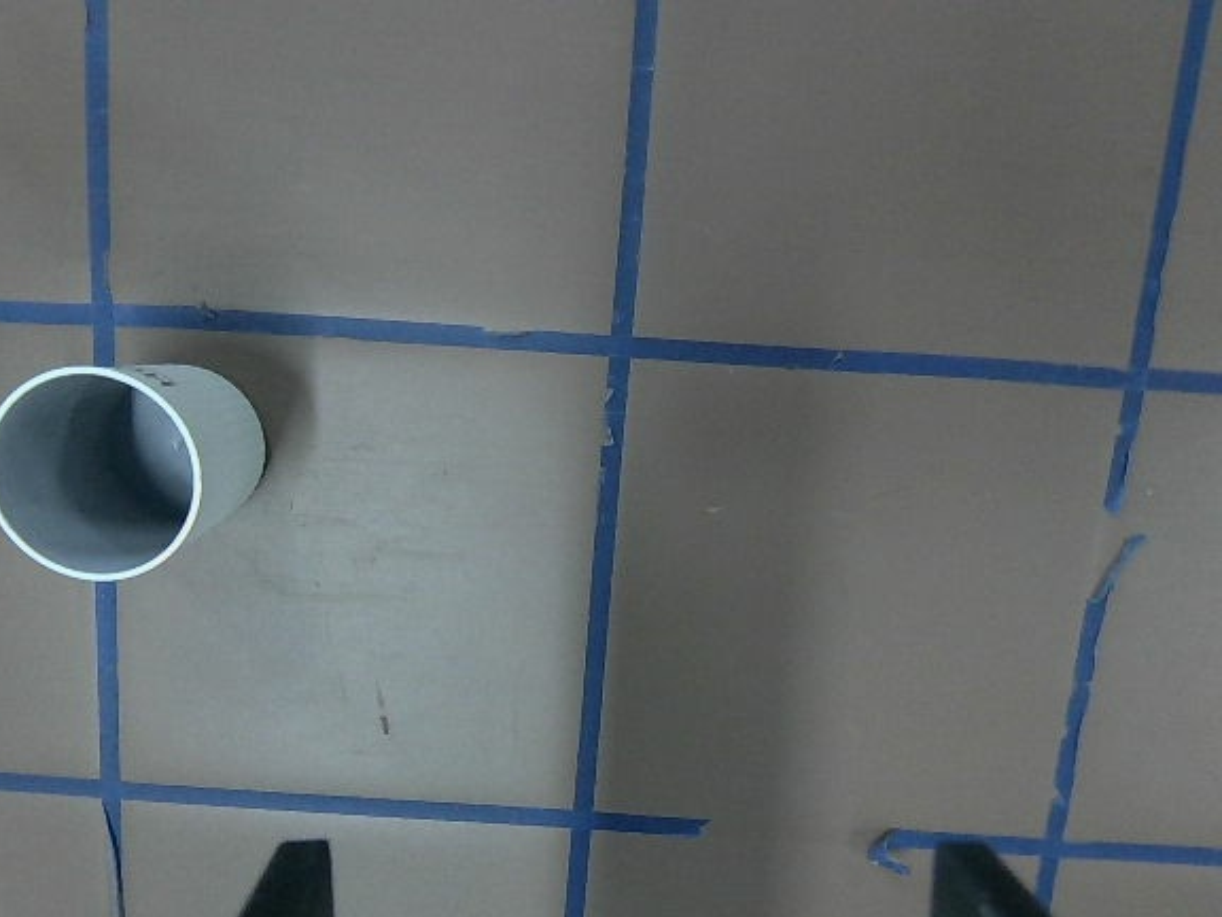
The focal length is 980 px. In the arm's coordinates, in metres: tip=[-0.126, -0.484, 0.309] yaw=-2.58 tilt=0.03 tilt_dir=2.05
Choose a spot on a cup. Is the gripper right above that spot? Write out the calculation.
Cup: pixel (102, 468)
Spot straight below the gripper: (580, 538)
Error right in the picture: about -0.221 m
Error up in the picture: about 0.041 m
Picture right, in the arm's axes = (cos(yaw), sin(yaw)) = (cos(-2.58), sin(-2.58)) = (-0.846, -0.533)
Picture up, in the arm's axes = (-sin(yaw), cos(yaw)) = (0.533, -0.846)
Move = error right * picture right + error up * picture up = -0.221 * (-0.846, -0.533) + 0.041 * (0.533, -0.846) = (0.209, 0.083) m
Target = tip + move = (-0.126, -0.484) + (0.209, 0.083) = (0.083, -0.401) m
Length of the move = sqrt(0.209^2 + 0.083^2) = 0.225 m
Lined up (within 0.02 m)? 0.225 >= 0.02, so no
